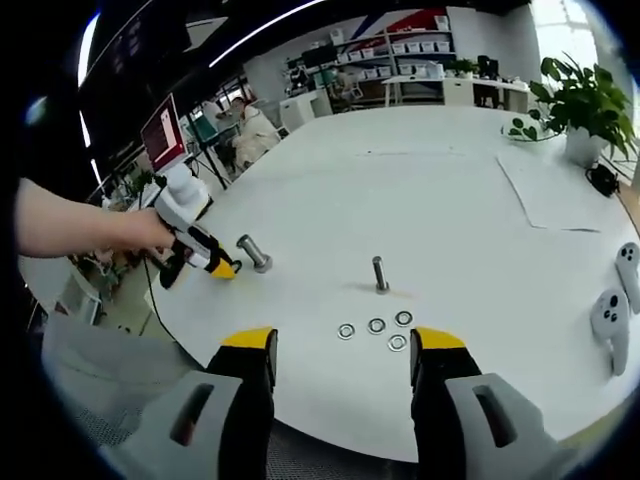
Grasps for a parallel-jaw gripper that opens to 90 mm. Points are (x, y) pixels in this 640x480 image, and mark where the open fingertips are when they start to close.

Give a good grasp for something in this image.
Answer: [[235, 264], [270, 241]]

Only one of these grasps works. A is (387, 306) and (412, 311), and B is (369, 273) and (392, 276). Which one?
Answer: B

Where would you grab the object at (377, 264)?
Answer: [[370, 275], [390, 276]]

